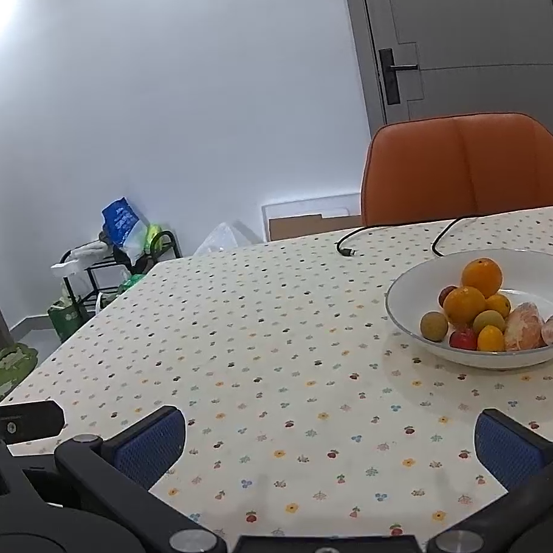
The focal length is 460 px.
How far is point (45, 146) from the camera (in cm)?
195.1
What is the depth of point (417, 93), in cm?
164.6
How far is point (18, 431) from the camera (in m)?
0.175
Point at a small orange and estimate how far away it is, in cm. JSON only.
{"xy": [482, 272], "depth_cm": 42.7}
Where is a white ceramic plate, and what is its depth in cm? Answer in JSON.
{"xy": [549, 281], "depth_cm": 41.7}
